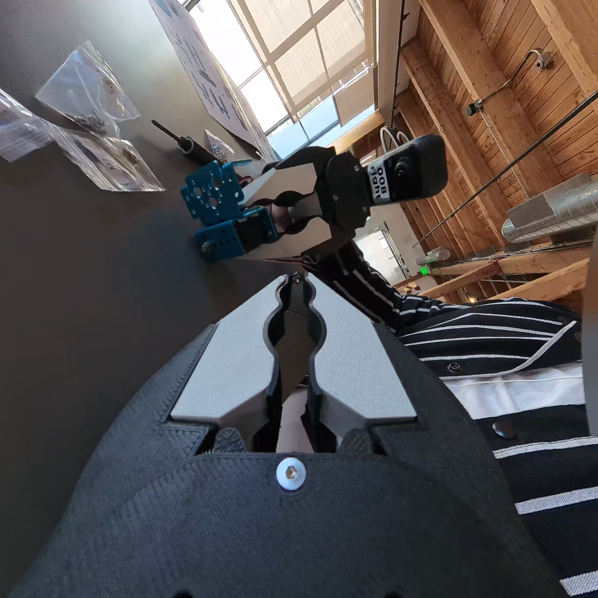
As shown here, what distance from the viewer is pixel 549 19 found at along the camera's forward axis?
6.384 feet

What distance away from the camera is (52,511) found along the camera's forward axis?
0.242 feet

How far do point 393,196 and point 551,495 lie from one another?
9.58 inches

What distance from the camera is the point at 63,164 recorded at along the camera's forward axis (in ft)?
0.42

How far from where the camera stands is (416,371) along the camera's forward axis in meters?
0.08

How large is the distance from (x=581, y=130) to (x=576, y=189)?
0.96 m

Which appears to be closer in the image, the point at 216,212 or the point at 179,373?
the point at 179,373

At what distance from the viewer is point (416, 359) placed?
0.266ft

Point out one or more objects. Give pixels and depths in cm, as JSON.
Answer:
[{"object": "small screw", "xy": [296, 277], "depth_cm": 14.8}, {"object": "screwdriver", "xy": [191, 145], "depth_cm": 24.3}]

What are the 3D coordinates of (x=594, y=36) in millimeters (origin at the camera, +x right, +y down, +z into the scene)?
(2161, -1922, 1835)

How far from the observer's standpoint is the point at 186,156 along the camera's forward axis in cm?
25.1

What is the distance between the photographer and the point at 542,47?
2410 mm

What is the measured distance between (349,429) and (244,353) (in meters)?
0.04

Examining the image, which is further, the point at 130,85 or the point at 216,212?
the point at 130,85

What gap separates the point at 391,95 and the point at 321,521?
6657 mm

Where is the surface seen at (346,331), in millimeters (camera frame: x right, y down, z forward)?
(17, 12, 92)

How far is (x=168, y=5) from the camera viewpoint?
42.8 centimetres

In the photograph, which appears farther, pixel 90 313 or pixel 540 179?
pixel 540 179
